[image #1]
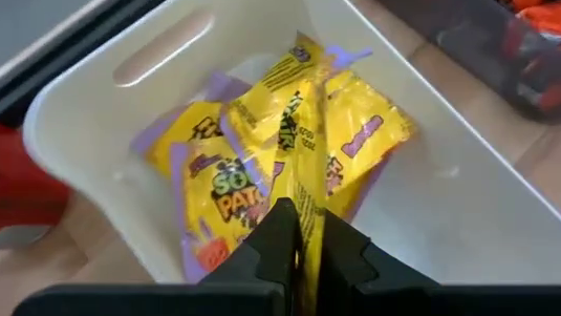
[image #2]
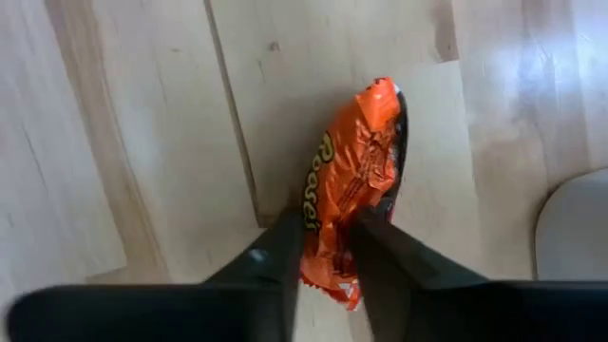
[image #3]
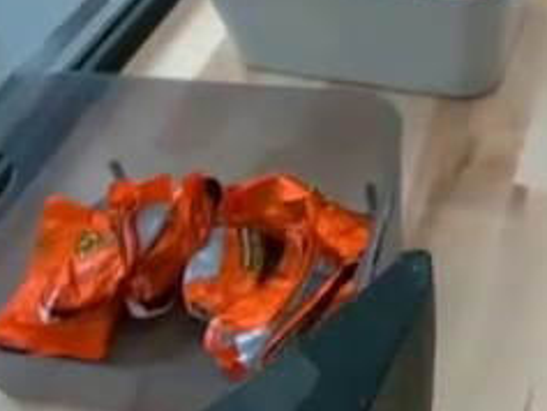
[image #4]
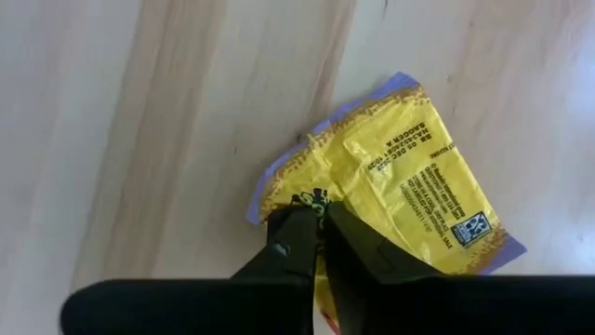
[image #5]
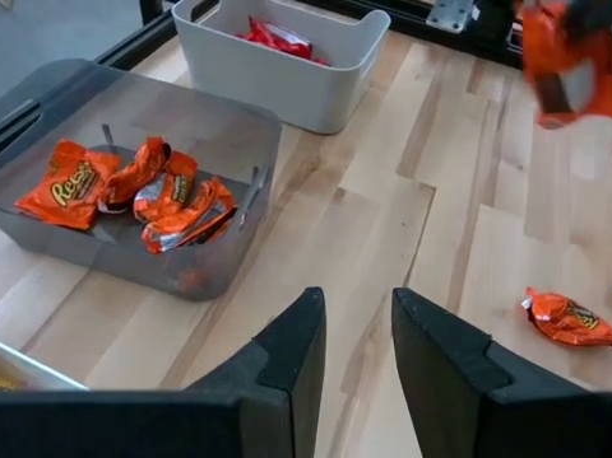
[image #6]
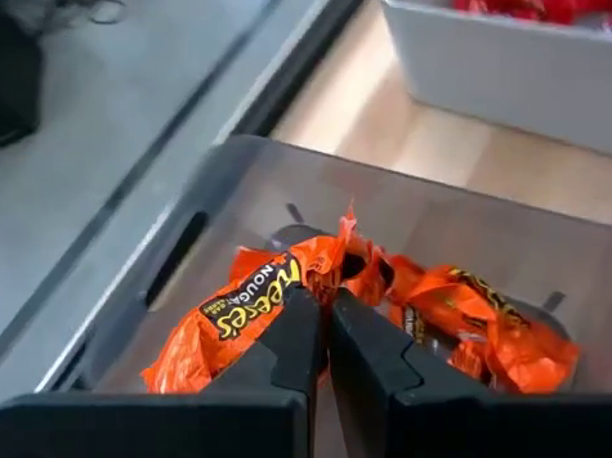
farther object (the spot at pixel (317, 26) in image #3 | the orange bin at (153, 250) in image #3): spot at pixel (317, 26) in image #3
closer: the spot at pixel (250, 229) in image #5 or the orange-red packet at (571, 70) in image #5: orange-red packet at (571, 70) in image #5
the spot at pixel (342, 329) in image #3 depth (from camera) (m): 0.08
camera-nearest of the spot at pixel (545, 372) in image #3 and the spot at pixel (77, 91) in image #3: spot at pixel (545, 372) in image #3
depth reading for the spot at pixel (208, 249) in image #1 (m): 0.16
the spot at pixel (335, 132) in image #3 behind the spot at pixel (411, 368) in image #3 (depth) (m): 0.28
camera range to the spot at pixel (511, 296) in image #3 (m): 0.35
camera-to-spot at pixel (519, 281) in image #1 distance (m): 0.16
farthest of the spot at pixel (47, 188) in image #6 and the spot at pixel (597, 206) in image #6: spot at pixel (47, 188) in image #6
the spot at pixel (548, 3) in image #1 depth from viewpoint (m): 0.23
